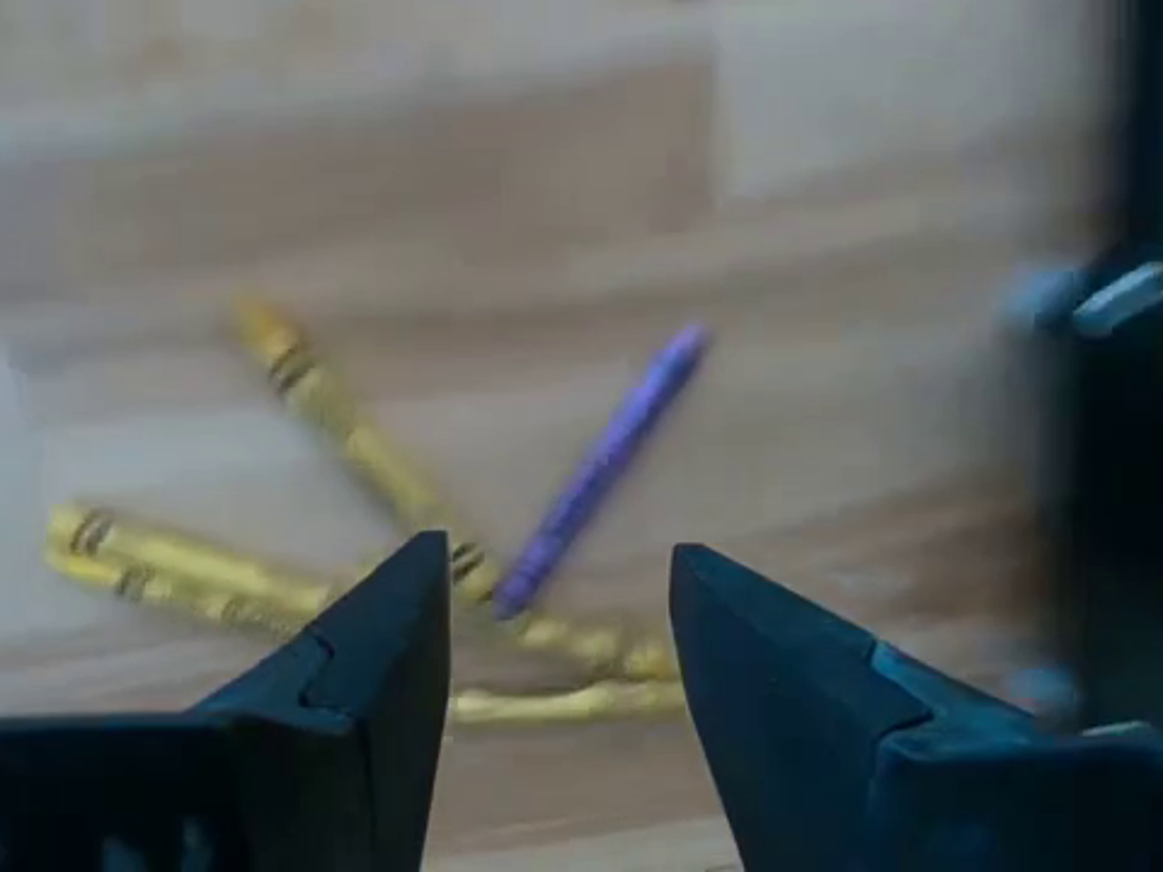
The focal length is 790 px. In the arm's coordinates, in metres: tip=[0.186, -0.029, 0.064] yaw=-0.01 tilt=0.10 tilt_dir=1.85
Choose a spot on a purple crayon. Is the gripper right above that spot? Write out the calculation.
Purple crayon: pixel (599, 468)
Where the gripper would land: (560, 424)
Offset right in the image ≈ 0.009 m
Offset up in the image ≈ -0.011 m
Image right, in the arm's axes = (cos(yaw), sin(yaw)) = (cos(-0.01), sin(-0.01)) = (1.000, -0.010)
Image up, in the arm's axes = (-sin(yaw), cos(yaw)) = (0.010, 1.000)
Move = offset right × image right + offset up × image up = 0.009 × (1.000, -0.010) + (-0.011) × (0.010, 1.000) = (0.009, -0.011) m
Goal = tip + move = (0.186, -0.029) + (0.009, -0.011) = (0.195, -0.040) m
Length of the move = √(0.009² + (-0.011)²) = 0.014 m
Lined up (within 0.02 m)? 0.014 < 0.02, so yes
